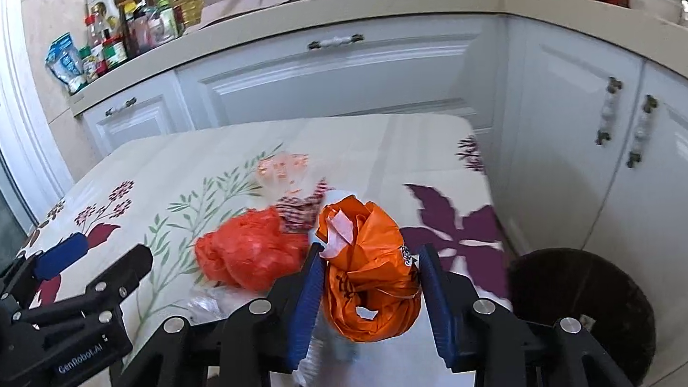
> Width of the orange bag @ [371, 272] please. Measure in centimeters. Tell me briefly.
A gripper closing on the orange bag @ [371, 272] needs an opening of about 3.4 centimeters.
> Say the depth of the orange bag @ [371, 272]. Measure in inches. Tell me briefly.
The orange bag @ [371, 272] has a depth from the camera of 4.1 inches.
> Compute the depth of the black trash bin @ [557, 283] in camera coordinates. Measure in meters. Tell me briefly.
The black trash bin @ [557, 283] appears at a camera distance of 0.400 meters.
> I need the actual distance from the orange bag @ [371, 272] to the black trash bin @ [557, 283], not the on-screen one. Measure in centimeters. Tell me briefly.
The orange bag @ [371, 272] and the black trash bin @ [557, 283] are 44.8 centimeters apart.
